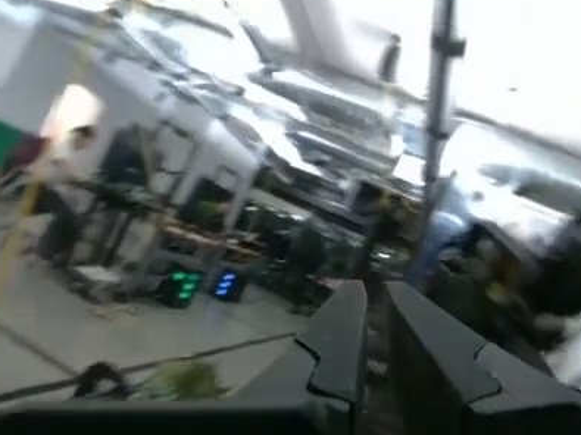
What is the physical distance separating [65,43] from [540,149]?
15.391 feet

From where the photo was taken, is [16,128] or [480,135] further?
[16,128]

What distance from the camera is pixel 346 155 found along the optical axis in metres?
5.06

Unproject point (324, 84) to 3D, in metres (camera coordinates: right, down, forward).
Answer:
(0.318, -1.207, 4.323)

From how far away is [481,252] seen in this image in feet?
1.12

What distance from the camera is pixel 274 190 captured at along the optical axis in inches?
200.24

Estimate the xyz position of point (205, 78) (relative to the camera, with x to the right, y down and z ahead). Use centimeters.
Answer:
(-86.0, -143.0, 501.5)

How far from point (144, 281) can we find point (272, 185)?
1609 millimetres

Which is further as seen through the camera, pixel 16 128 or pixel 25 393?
pixel 16 128

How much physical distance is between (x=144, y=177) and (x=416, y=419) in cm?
507.5

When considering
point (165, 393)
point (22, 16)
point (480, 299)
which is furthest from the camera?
point (22, 16)

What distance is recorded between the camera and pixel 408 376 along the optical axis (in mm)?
81

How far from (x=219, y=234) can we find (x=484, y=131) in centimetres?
277.5

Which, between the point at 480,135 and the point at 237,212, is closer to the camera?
the point at 480,135

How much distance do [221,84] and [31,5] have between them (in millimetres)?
2033

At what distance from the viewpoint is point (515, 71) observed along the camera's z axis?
299.2cm

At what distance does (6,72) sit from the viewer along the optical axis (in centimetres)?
502.6

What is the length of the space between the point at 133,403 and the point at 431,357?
0.05 metres

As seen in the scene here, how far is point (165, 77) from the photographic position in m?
4.97

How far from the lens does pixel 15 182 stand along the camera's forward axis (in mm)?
5075

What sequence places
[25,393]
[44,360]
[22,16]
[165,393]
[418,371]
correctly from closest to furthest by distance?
[418,371], [165,393], [25,393], [44,360], [22,16]

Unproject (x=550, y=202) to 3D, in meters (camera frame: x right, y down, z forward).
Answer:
(2.125, -0.127, 3.685)

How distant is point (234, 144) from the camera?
5.05 metres
